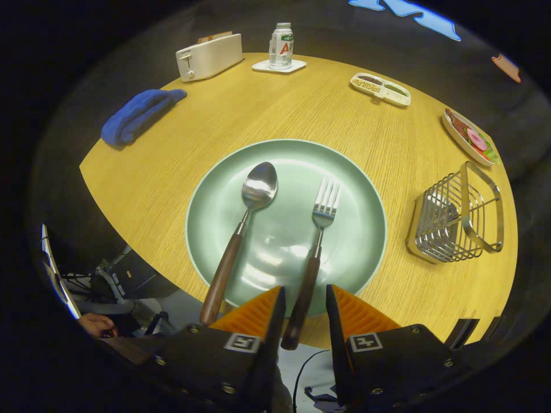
the spoon at (241,229) depth - 7 inches.
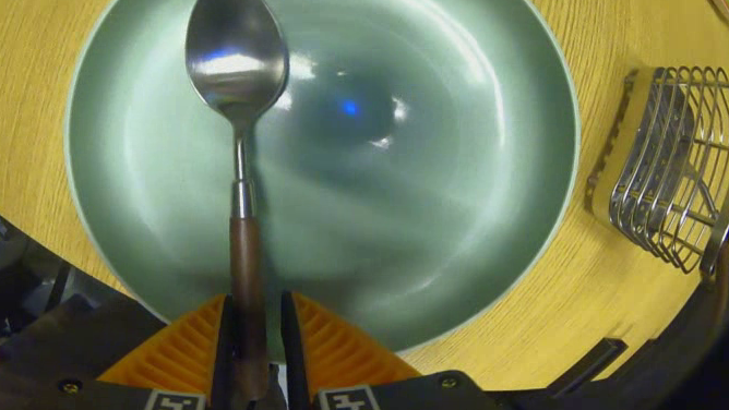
the spoon at (239,79) depth - 5 inches.
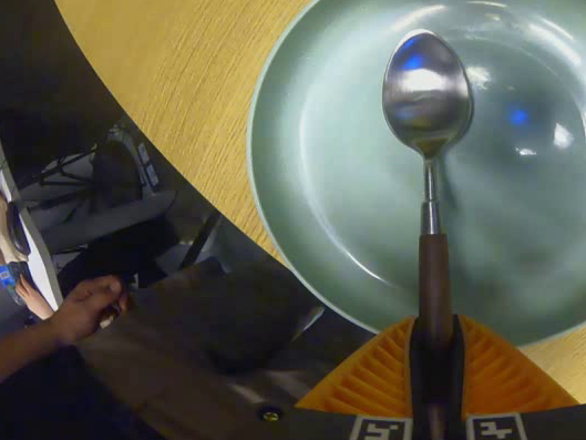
the spot at pixel (213,346) depth - 15 inches.
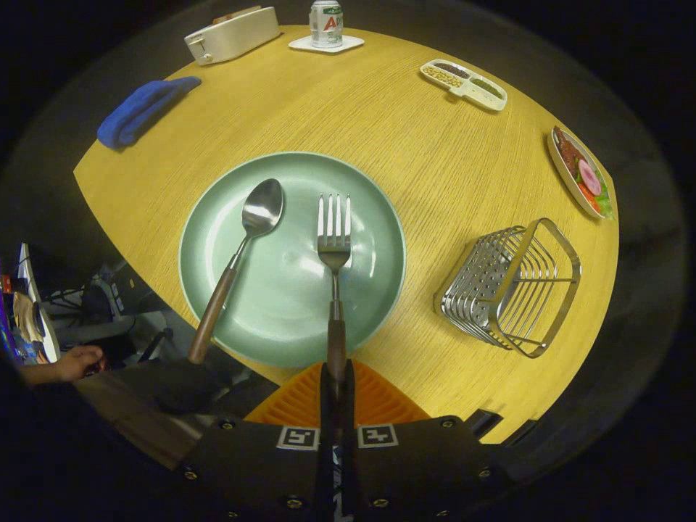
the table at (420,152) depth - 10 inches.
